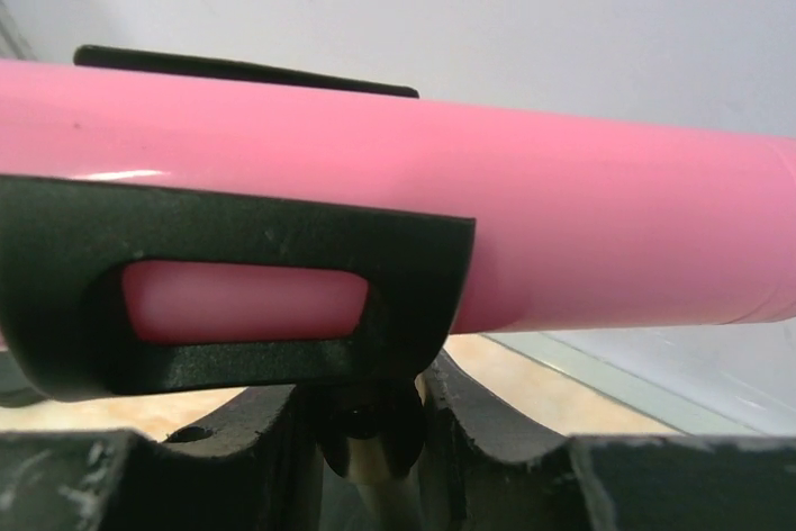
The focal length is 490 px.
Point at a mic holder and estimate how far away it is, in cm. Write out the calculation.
Location: (231, 230)
Edges: (2, 330), (414, 376)
Size in pixels = sqrt((414 - 2)**2 + (376 - 330)**2) = 415 px
Real size ~ 4.9 cm
Depth = focal length * real size / size in pixels = 490 * 4.9 / 415 = 5.8 cm
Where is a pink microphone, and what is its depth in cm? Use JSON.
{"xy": [360, 191], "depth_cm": 6.0}
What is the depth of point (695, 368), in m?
0.28
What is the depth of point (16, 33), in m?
0.61
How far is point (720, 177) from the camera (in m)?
0.07
